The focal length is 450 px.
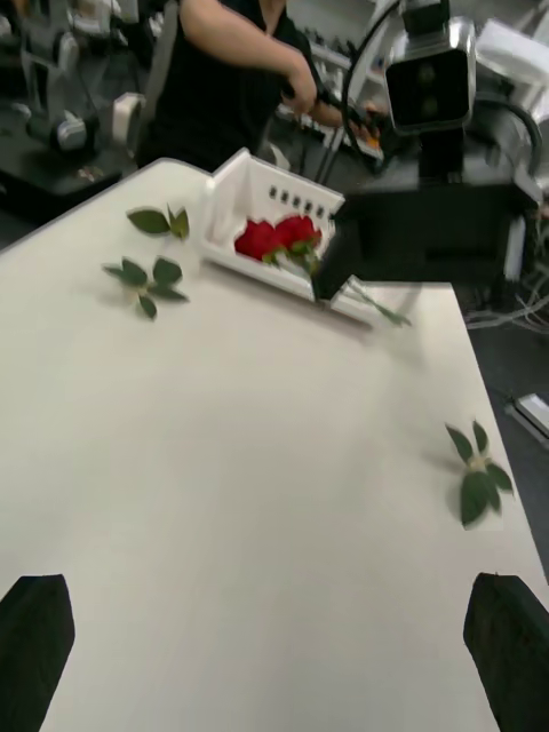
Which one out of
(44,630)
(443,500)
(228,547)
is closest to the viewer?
(44,630)

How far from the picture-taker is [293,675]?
0.324 m

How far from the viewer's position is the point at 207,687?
301 mm

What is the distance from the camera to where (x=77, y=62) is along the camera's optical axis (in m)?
2.017

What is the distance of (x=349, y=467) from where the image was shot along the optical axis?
0.501 m

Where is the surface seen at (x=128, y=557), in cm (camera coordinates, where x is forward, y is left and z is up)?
(34.8, 11.2, -14.9)

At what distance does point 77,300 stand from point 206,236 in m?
0.244

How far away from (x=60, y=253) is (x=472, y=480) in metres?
0.617

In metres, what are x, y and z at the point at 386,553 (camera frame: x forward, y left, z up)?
(0.431, -0.110, -0.181)

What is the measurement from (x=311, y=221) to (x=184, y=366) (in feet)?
1.414

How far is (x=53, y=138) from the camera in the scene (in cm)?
209.8

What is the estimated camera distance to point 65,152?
2.160 meters

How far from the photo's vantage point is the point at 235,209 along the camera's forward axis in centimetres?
87.3

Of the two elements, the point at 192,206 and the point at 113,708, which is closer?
the point at 113,708

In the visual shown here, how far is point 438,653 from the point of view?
1.224 ft

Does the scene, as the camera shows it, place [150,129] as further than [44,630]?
Yes

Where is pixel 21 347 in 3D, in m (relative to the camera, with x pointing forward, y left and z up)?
(0.469, 0.264, 0.020)

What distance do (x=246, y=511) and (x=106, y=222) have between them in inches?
21.17

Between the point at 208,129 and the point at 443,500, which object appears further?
the point at 208,129

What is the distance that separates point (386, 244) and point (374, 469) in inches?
12.27

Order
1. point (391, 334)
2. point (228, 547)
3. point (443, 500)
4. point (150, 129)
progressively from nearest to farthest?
point (228, 547) → point (443, 500) → point (391, 334) → point (150, 129)

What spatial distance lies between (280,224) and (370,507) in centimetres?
52.5

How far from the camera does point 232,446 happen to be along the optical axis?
467 millimetres
